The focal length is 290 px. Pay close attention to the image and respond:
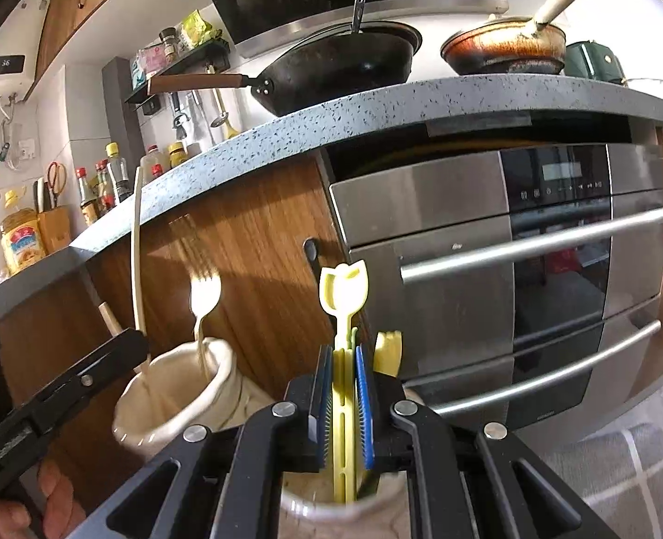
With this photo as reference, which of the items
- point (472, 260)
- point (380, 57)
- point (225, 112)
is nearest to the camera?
point (472, 260)

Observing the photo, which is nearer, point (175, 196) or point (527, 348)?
point (175, 196)

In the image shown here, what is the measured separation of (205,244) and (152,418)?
0.817ft

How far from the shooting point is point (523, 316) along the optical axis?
32.5 cm

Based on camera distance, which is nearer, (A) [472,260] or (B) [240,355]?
(A) [472,260]

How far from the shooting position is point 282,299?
0.355 m

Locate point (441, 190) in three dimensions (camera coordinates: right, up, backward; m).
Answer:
(0.119, 0.086, -0.286)

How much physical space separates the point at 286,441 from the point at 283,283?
283 millimetres

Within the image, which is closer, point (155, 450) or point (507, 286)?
point (155, 450)

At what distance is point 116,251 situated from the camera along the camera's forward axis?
0.362m

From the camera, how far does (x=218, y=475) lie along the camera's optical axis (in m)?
0.060

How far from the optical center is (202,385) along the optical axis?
0.152 m

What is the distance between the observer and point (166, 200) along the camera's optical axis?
0.969 ft

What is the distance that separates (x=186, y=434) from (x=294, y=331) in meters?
0.311

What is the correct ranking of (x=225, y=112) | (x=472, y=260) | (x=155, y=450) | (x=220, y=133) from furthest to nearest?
(x=220, y=133) > (x=225, y=112) > (x=472, y=260) > (x=155, y=450)

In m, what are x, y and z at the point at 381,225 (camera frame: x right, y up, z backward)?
(0.054, 0.048, -0.309)

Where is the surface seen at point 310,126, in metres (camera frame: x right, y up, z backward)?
(-0.021, 0.138, -0.253)

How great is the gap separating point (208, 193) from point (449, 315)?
0.333 metres

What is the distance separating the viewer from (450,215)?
0.965 ft

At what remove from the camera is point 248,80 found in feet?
1.352

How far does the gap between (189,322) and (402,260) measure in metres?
0.316

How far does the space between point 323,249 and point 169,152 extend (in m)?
0.805

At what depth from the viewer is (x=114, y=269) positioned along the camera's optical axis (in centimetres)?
37.5
